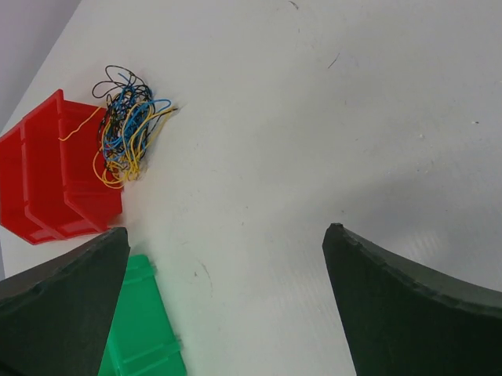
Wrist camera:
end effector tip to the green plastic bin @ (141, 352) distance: 25.7 cm
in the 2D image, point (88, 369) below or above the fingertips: below
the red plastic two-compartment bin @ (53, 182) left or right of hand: left
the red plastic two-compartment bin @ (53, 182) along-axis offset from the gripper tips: 24.1 cm
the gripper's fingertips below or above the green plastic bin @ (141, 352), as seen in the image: above
